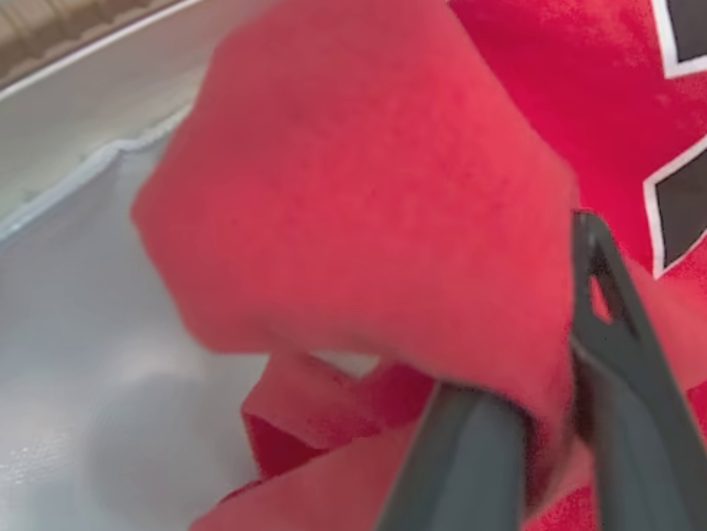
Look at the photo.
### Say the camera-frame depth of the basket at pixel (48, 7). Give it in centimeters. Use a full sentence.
The z-distance from the camera to the basket at pixel (48, 7) is 12.7 centimeters.

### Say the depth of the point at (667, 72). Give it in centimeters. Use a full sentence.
The z-distance from the camera to the point at (667, 72) is 11.1 centimeters.

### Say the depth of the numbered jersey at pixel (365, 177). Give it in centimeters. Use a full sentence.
The z-distance from the camera to the numbered jersey at pixel (365, 177) is 9.4 centimeters.

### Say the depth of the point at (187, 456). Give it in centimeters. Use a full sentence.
The z-distance from the camera to the point at (187, 456) is 22.3 centimeters.

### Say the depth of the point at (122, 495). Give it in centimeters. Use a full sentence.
The z-distance from the camera to the point at (122, 495) is 21.8 centimeters.

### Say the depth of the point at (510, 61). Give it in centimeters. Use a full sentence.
The z-distance from the camera to the point at (510, 61) is 11.7 centimeters.

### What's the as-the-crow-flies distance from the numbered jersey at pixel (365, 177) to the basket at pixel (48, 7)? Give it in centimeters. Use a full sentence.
Taking depth into account, the numbered jersey at pixel (365, 177) and the basket at pixel (48, 7) are 6.8 centimeters apart.

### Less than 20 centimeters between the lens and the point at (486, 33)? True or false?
true

